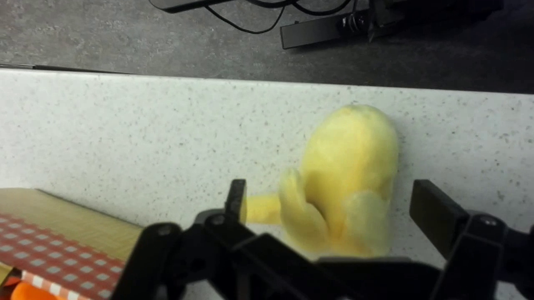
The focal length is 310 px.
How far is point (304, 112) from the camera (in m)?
0.210
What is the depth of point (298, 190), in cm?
15.9
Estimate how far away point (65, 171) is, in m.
0.268
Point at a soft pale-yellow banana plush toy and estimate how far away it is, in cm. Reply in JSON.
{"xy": [328, 205], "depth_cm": 16.2}
